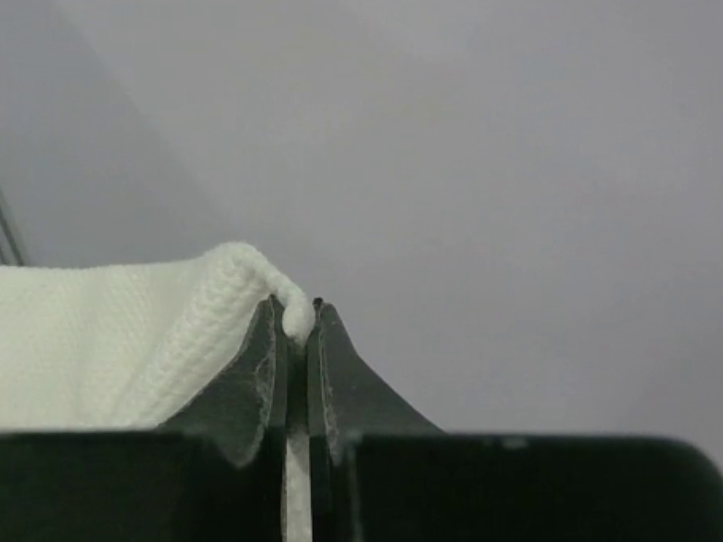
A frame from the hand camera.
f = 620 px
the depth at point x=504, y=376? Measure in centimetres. 49.3 centimetres
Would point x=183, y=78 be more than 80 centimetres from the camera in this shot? no
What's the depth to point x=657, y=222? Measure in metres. 0.376 metres
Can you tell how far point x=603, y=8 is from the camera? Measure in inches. 13.1 inches
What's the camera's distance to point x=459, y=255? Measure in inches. 18.1 inches
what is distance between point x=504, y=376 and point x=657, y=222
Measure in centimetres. 17.2 centimetres
